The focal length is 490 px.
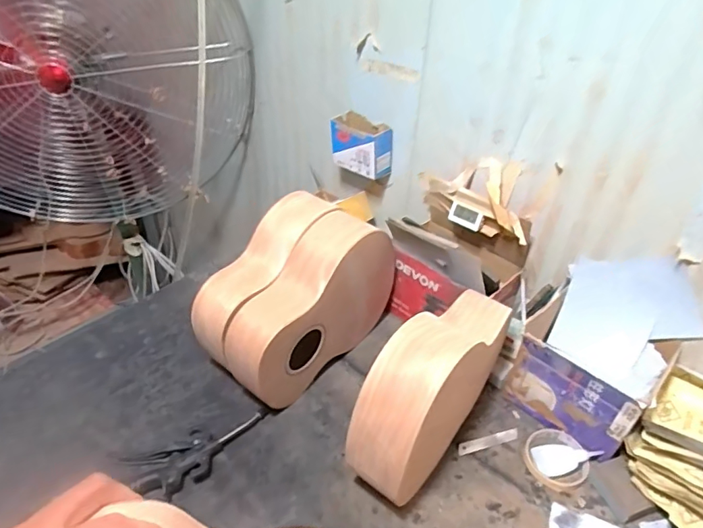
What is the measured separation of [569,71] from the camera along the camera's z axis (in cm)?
62.7

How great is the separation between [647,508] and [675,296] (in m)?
0.27

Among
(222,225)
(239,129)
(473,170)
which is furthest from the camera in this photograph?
(222,225)

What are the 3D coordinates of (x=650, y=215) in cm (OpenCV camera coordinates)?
(38.7, -6.3, 63.4)

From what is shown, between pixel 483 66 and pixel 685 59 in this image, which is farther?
pixel 483 66

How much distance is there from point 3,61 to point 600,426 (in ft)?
3.79

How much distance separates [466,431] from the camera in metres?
0.71

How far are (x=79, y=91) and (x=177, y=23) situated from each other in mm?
229

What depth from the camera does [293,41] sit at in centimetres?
93.9

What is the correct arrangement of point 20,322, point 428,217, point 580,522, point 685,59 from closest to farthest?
point 685,59 < point 580,522 < point 428,217 < point 20,322

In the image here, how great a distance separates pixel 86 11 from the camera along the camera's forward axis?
2.868 feet

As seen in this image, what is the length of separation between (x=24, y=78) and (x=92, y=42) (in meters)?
0.15

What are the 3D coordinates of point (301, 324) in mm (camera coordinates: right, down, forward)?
(-68, 81, 657)

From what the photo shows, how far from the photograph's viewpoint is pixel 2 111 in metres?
0.95

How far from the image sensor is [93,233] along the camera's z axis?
1776mm

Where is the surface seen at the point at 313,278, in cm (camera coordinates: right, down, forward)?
(-5.2, 2.0, 67.1)

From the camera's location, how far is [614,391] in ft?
2.02

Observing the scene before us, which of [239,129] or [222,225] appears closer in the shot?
[239,129]

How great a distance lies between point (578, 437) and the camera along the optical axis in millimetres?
686

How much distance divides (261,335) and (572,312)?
47.3 centimetres

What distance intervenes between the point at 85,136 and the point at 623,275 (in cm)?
105.9

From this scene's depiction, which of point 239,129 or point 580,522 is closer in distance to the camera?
point 580,522

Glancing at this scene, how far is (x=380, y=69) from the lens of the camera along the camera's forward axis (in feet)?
2.70
